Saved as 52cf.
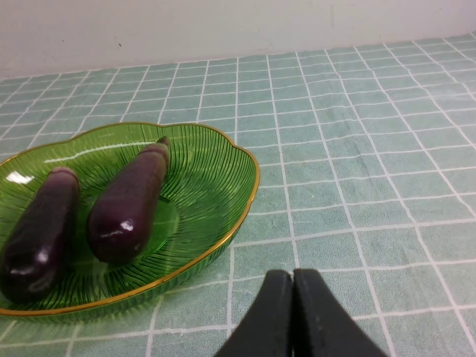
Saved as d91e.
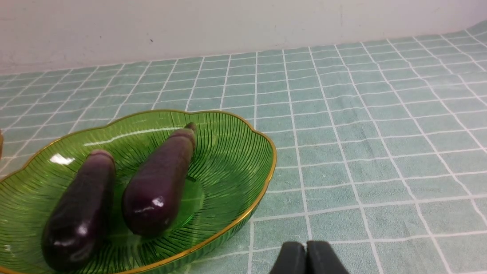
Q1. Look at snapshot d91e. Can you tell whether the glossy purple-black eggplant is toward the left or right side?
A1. Left.

